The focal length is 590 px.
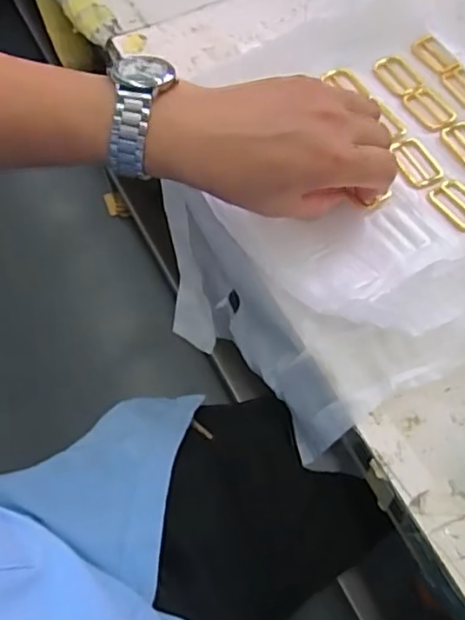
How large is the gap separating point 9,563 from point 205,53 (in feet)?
1.435

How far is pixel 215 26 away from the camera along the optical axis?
1.836ft

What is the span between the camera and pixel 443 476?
34.7 centimetres

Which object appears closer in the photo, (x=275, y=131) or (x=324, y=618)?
(x=275, y=131)

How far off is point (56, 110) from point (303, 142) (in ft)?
0.511

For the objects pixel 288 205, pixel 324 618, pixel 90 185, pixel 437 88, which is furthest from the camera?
pixel 90 185

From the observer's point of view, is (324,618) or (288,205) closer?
(288,205)

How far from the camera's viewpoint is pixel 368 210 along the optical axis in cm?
43.7

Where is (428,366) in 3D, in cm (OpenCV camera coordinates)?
(12.3, 3.6, 36.5)

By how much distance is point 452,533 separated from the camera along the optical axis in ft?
1.087

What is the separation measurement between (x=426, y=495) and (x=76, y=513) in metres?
0.233

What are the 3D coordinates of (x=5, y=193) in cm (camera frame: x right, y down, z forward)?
(-52.3, -27.0, 142.8)

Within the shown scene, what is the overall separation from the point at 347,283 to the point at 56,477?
255 millimetres

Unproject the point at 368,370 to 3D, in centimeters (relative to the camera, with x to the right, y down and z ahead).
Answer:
(8.7, 3.9, 37.0)

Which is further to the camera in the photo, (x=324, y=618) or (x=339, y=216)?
(x=324, y=618)

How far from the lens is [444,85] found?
1.632 feet

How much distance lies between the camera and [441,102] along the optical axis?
489 mm

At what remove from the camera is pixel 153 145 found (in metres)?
0.366

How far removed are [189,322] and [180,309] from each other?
1.7 cm

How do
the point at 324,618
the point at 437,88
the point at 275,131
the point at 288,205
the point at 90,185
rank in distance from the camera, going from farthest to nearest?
the point at 90,185, the point at 324,618, the point at 437,88, the point at 288,205, the point at 275,131

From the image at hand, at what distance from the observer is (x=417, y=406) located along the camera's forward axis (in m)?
0.369

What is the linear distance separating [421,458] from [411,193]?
20.3 cm

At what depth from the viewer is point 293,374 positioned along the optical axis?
0.401 m
